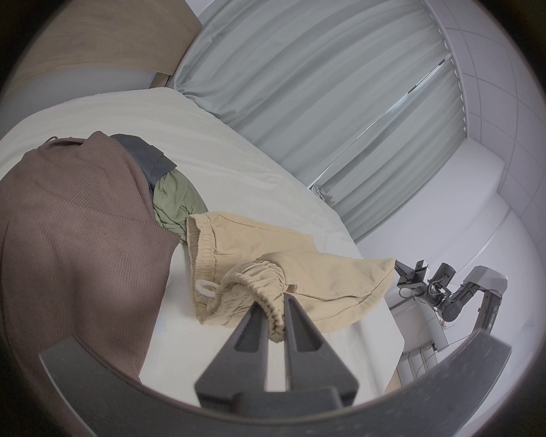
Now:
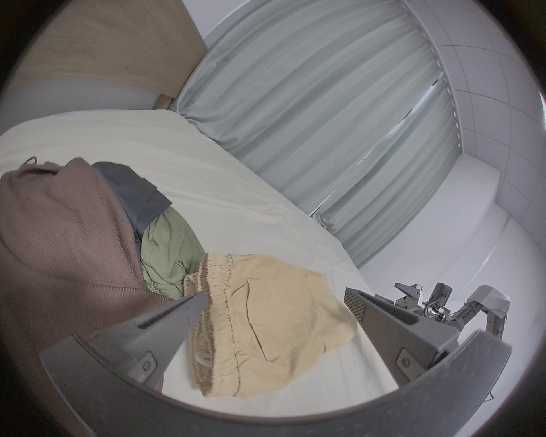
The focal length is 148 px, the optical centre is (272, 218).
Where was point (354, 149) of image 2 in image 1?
[353, 122]
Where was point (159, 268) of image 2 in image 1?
[168, 211]
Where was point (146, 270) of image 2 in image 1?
[156, 213]
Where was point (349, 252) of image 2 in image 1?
[346, 225]
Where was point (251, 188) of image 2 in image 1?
[249, 158]
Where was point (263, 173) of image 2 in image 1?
[262, 144]
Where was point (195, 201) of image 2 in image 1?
[196, 166]
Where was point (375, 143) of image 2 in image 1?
[375, 117]
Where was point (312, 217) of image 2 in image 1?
[311, 189]
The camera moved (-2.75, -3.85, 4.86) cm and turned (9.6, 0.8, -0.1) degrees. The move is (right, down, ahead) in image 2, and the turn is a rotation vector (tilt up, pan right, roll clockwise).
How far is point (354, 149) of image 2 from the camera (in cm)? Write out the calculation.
Same point in image 1: (353, 122)
Lens distortion: too large to triangulate
Depth by eye ~ 107.0 cm
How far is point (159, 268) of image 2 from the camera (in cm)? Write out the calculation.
Same point in image 1: (168, 211)
Lens distortion: too large to triangulate
Depth by eye ~ 14.3 cm
